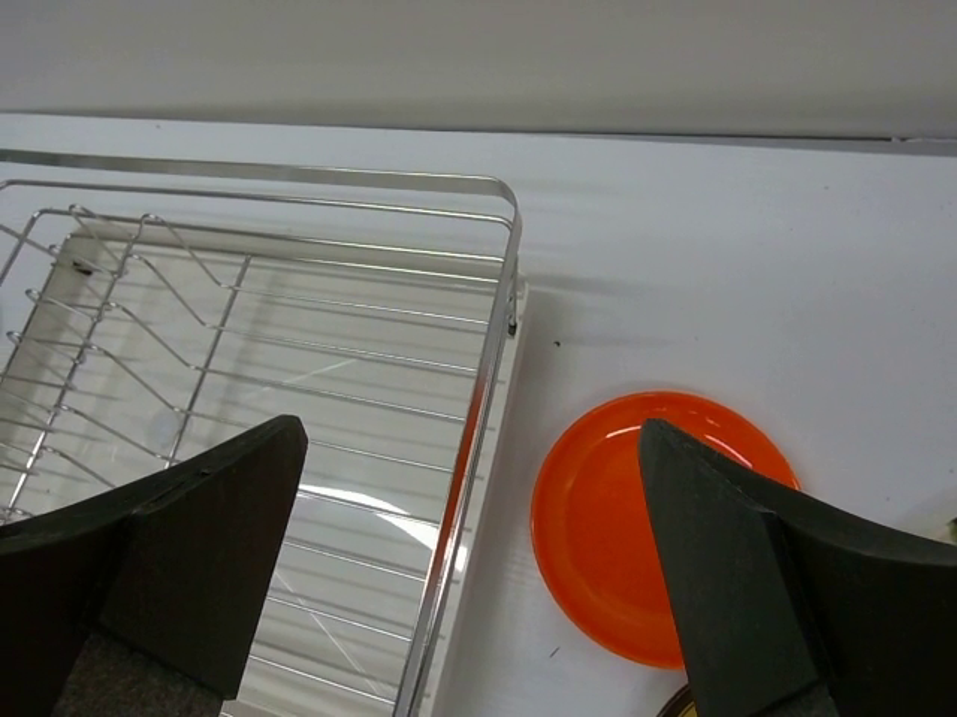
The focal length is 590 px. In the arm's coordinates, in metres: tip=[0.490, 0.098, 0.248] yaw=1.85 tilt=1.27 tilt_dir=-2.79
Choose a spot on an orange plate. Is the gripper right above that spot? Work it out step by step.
Orange plate: pixel (595, 553)
Going straight down, the gripper lands at: (563, 523)
Error right in the image ~ 0.017 m
Error up in the image ~ -0.016 m
Image right, in the arm's axes = (cos(yaw), sin(yaw)) = (cos(1.85), sin(1.85)) = (-0.276, 0.961)
Image up, in the arm's axes = (-sin(yaw), cos(yaw)) = (-0.961, -0.276)
Move = error right * image right + error up * image up = 0.017 * (-0.276, 0.961) + (-0.016) * (-0.961, -0.276) = (0.011, 0.021) m
Target = tip + move = (0.490, 0.098) + (0.011, 0.021) = (0.501, 0.119) m
Length of the move = sqrt(0.011**2 + 0.021**2) = 0.024 m
Lined up (within 0.02 m)? 0.024 >= 0.02, so no
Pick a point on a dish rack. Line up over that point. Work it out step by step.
Dish rack: pixel (190, 302)
Going straight down, the gripper lands at: (563, 523)
Error right in the image ~ -0.274 m
Error up in the image ~ 0.164 m
Image right, in the arm's axes = (cos(yaw), sin(yaw)) = (cos(1.85), sin(1.85)) = (-0.276, 0.961)
Image up, in the arm's axes = (-sin(yaw), cos(yaw)) = (-0.961, -0.276)
Move = error right * image right + error up * image up = -0.274 * (-0.276, 0.961) + 0.164 * (-0.961, -0.276) = (-0.082, -0.309) m
Target = tip + move = (0.490, 0.098) + (-0.082, -0.309) = (0.408, -0.211) m
Length of the move = sqrt((-0.082)**2 + (-0.309)**2) = 0.320 m
Lined up to begin with (within 0.02 m)? 0.320 >= 0.02, so no
